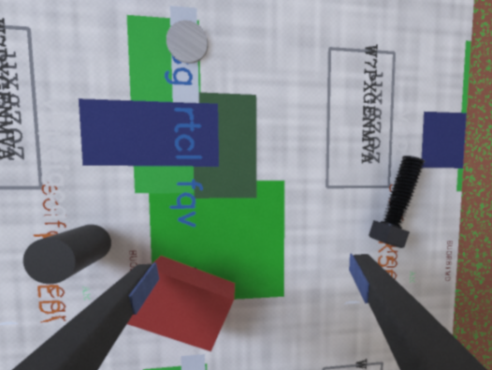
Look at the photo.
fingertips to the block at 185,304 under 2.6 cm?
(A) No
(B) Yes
A
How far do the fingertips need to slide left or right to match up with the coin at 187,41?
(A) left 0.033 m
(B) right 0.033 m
A
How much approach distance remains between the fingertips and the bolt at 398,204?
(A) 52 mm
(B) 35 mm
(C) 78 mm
B
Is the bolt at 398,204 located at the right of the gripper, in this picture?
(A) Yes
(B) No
A
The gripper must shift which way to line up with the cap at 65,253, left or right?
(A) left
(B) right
A
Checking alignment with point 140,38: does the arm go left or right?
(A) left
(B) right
A
